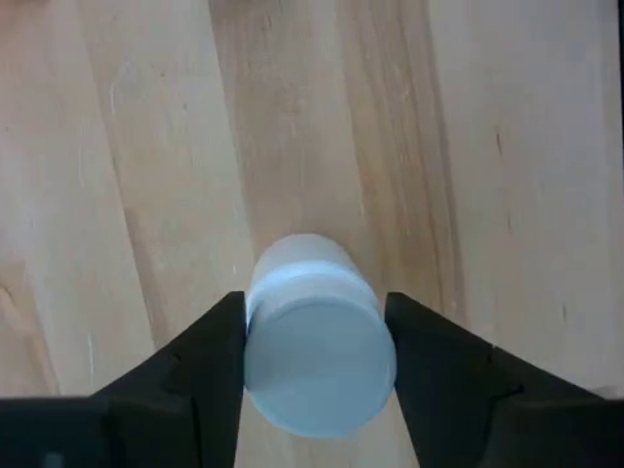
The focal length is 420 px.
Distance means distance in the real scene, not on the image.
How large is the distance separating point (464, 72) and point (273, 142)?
0.264 ft

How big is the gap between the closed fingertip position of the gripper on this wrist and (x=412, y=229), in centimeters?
8.3

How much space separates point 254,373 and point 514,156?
13.9cm

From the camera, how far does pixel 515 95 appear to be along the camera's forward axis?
175 mm

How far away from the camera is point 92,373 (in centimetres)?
17.6

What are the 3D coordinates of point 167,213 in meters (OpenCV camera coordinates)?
(-0.060, -0.008, 0.169)

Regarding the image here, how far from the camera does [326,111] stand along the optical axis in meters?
0.169

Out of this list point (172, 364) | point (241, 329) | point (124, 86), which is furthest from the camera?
point (124, 86)

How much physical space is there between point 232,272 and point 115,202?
56 millimetres

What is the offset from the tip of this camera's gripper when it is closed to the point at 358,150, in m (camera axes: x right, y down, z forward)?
(0.017, -0.054, 0.063)

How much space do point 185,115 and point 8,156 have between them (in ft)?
0.243

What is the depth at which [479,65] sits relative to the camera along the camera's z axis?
172 millimetres

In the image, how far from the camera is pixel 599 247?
18.6 cm

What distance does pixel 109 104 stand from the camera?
0.528ft

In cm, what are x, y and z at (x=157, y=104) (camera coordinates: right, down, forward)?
(-6.1, -5.1, 16.3)

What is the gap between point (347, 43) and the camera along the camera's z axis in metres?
0.166

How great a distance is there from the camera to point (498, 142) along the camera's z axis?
6.96 inches

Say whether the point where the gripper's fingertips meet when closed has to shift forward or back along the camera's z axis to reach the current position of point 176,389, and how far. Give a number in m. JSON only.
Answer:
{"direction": "back", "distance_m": 0.051}

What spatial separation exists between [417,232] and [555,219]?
0.058 m

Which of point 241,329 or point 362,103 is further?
point 362,103

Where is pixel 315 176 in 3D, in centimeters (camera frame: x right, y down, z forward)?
(0.1, -2.3, 17.2)

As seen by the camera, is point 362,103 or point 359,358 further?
point 362,103

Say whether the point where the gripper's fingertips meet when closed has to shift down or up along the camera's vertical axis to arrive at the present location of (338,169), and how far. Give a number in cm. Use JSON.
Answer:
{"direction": "up", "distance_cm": 4.6}

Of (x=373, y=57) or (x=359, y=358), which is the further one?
(x=373, y=57)

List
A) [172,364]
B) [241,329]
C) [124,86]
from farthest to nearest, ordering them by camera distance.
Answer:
[124,86], [241,329], [172,364]

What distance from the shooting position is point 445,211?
0.179 m

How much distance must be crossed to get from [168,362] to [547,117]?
0.175 meters
